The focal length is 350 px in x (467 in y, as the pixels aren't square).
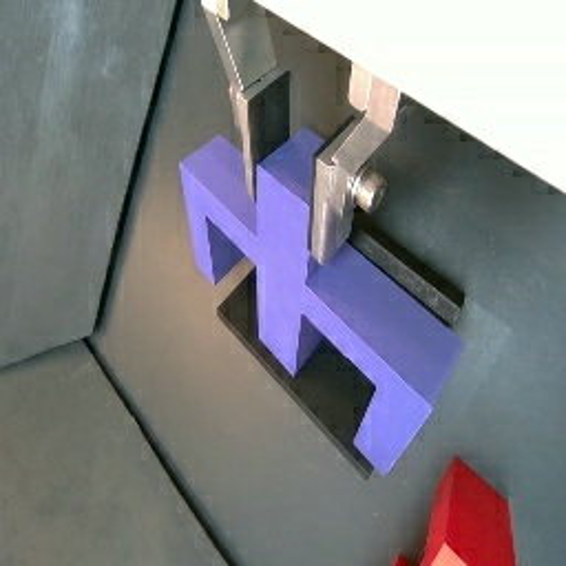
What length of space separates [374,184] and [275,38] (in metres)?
0.169

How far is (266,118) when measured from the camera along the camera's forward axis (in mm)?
138

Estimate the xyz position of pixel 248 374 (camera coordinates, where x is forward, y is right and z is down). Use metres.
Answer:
(0.267, -0.022, 0.054)

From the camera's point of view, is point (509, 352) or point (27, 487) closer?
point (509, 352)

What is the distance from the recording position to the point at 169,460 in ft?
1.050

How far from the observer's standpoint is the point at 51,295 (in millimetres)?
337

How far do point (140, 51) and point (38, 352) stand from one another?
25.3 cm

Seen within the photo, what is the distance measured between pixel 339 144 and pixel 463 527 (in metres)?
0.136

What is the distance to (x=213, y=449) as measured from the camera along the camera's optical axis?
0.291 m

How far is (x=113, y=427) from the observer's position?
32.9 centimetres

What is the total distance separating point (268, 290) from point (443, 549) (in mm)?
114

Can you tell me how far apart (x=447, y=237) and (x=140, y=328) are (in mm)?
270

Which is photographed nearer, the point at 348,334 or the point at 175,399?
the point at 348,334

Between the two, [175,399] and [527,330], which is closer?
[527,330]

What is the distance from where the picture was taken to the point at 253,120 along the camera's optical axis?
0.435 feet

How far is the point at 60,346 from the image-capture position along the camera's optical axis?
368 millimetres

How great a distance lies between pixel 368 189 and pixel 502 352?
12.6 centimetres

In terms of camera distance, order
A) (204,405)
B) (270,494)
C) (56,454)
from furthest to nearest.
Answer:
(56,454) > (204,405) > (270,494)

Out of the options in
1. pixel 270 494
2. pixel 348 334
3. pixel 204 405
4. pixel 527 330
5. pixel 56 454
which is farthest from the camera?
pixel 56 454

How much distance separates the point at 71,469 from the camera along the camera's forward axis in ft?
1.030

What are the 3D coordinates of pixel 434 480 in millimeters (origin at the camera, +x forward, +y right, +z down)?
(202, 93, 88)

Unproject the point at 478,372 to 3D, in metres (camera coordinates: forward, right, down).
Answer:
(0.187, 0.111, 0.037)

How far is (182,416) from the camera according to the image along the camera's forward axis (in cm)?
30.8
